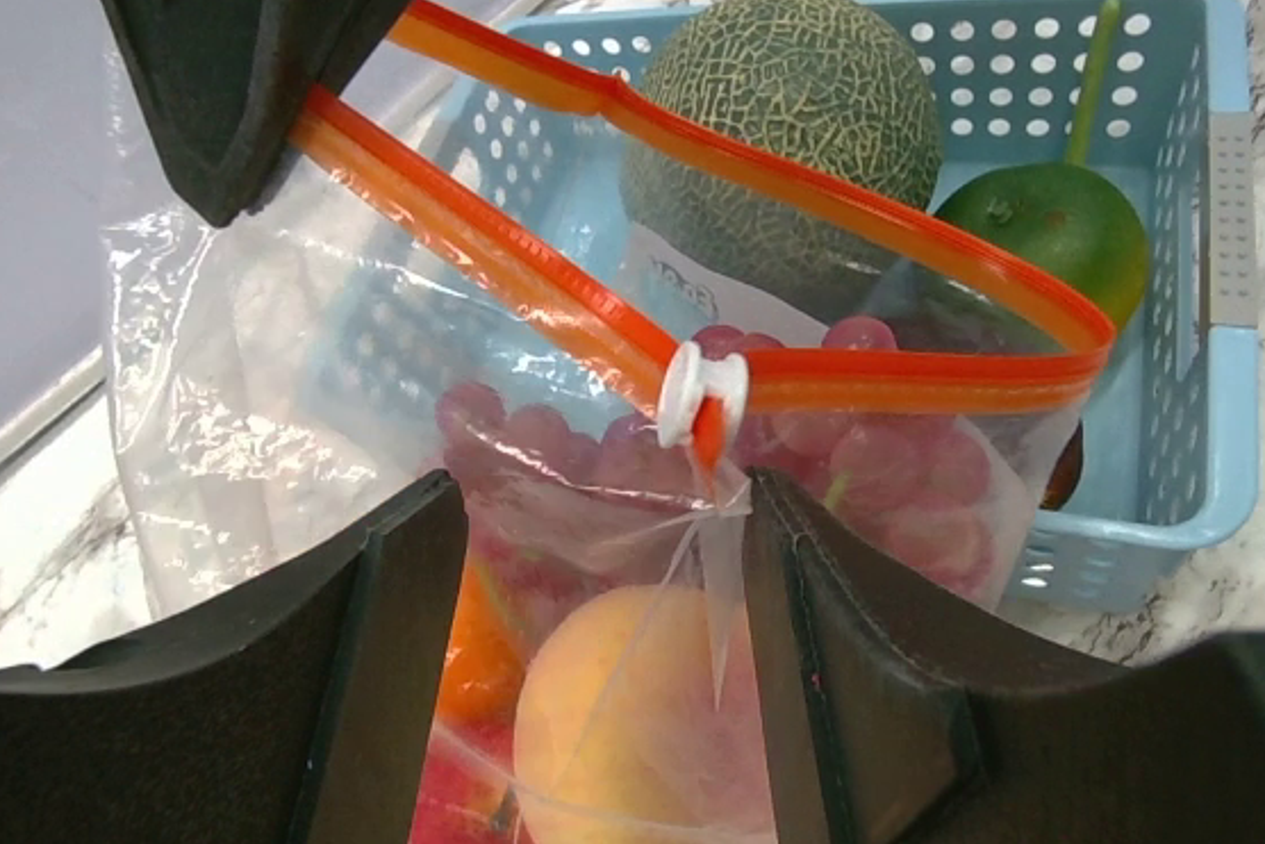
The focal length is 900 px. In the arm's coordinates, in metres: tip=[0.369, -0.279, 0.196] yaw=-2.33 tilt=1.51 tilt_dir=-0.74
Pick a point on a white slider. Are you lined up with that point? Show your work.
White slider: pixel (692, 401)
Where the gripper would land if it went straight down: (781, 746)
Offset right in the picture ≈ 0.021 m (as if seen from straight overhead; perspective puts the point's pixel left of the landing spot)
Offset up in the picture ≈ 0.000 m
Picture right, in the arm's axes = (cos(yaw), sin(yaw)) = (cos(-2.33), sin(-2.33)) = (-0.688, -0.725)
Picture up, in the arm's axes = (-sin(yaw), cos(yaw)) = (0.725, -0.688)
Move = offset right * picture right + offset up * picture up = 0.021 * (-0.688, -0.725) + 0.000 * (0.725, -0.688) = (-0.014, -0.015) m
Target = tip + move = (0.369, -0.279) + (-0.014, -0.015) = (0.355, -0.294) m
Length of the move = sqrt((-0.014)^2 + (-0.015)^2) = 0.021 m
Lined up (within 0.02 m)? 0.021 >= 0.02, so no
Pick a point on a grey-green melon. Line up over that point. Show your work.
Grey-green melon: pixel (783, 83)
Where the gripper would land if it went straight down: (781, 746)
Offset right in the picture ≈ 0.040 m
Offset up in the picture ≈ 0.167 m
Picture right, in the arm's axes = (cos(yaw), sin(yaw)) = (cos(-2.33), sin(-2.33)) = (-0.688, -0.725)
Picture up, in the arm's axes = (-sin(yaw), cos(yaw)) = (0.725, -0.688)
Move = offset right * picture right + offset up * picture up = 0.040 * (-0.688, -0.725) + 0.167 * (0.725, -0.688) = (0.094, -0.144) m
Target = tip + move = (0.369, -0.279) + (0.094, -0.144) = (0.463, -0.423) m
Length of the move = sqrt(0.094^2 + (-0.144)^2) = 0.172 m
Lined up before the move (within 0.02 m)? 0.172 >= 0.02, so no
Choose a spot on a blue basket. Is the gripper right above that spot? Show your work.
Blue basket: pixel (1216, 276)
Where the gripper would land if it went straight down: (781, 746)
Offset right in the picture ≈ 0.145 m
Offset up in the picture ≈ 0.090 m
Picture right, in the arm's axes = (cos(yaw), sin(yaw)) = (cos(-2.33), sin(-2.33)) = (-0.688, -0.725)
Picture up, in the arm's axes = (-sin(yaw), cos(yaw)) = (0.725, -0.688)
Move = offset right * picture right + offset up * picture up = 0.145 * (-0.688, -0.725) + 0.090 * (0.725, -0.688) = (-0.035, -0.167) m
Target = tip + move = (0.369, -0.279) + (-0.035, -0.167) = (0.334, -0.446) m
Length of the move = sqrt((-0.035)^2 + (-0.167)^2) = 0.171 m
Lined up (within 0.02 m)? 0.171 >= 0.02, so no
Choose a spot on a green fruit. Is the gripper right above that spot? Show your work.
Green fruit: pixel (1045, 230)
Where the gripper would land if it went straight down: (781, 746)
Offset right in the picture ≈ 0.112 m
Offset up in the picture ≈ 0.136 m
Picture right, in the arm's axes = (cos(yaw), sin(yaw)) = (cos(-2.33), sin(-2.33)) = (-0.688, -0.725)
Picture up, in the arm's axes = (-sin(yaw), cos(yaw)) = (0.725, -0.688)
Move = offset right * picture right + offset up * picture up = 0.112 * (-0.688, -0.725) + 0.136 * (0.725, -0.688) = (0.022, -0.175) m
Target = tip + move = (0.369, -0.279) + (0.022, -0.175) = (0.391, -0.454) m
Length of the move = sqrt(0.022^2 + (-0.175)^2) = 0.176 m
Lined up (within 0.02 m)? 0.176 >= 0.02, so no
